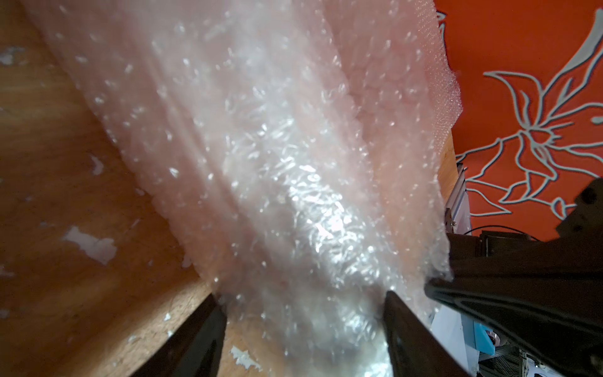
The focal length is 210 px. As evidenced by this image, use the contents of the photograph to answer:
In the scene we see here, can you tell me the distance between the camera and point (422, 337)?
0.07 metres

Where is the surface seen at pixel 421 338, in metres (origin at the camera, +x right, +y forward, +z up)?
(0.037, 0.067, -0.047)

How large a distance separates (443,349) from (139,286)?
12.6 cm

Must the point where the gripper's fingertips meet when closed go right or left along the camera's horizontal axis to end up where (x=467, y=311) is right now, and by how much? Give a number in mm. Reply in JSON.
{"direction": "right", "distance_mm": 92}

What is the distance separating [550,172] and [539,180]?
0.085 ft

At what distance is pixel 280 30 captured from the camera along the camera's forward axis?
61mm

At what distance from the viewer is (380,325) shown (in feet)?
0.30

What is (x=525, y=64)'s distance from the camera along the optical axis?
44.1cm

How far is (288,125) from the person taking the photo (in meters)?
0.07

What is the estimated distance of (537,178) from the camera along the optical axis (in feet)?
1.65

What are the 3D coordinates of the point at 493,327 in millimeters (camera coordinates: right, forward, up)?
(100, 111, -72)

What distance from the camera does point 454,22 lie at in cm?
48.7

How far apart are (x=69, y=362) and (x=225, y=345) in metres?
0.07

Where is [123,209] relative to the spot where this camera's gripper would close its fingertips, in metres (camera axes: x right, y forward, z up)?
(-0.084, 0.002, 0.039)

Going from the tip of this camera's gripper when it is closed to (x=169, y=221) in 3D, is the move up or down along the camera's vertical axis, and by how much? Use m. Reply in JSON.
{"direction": "up", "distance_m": 0.032}

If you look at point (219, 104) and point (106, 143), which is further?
point (106, 143)

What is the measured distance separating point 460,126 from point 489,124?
5.9 centimetres

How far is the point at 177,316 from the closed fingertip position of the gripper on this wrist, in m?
0.07

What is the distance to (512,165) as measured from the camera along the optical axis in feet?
1.72

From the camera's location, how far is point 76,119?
8.7 centimetres

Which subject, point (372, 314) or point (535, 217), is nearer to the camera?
point (372, 314)

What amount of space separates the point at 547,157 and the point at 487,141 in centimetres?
11.3

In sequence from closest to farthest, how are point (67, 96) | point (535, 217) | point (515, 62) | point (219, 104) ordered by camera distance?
point (219, 104) → point (67, 96) → point (515, 62) → point (535, 217)

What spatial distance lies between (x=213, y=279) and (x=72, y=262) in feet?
0.19

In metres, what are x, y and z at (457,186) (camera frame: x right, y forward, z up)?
(0.384, 0.528, -0.008)

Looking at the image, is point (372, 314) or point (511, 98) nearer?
point (372, 314)

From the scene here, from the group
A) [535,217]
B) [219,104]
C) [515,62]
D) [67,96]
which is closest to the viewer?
[219,104]
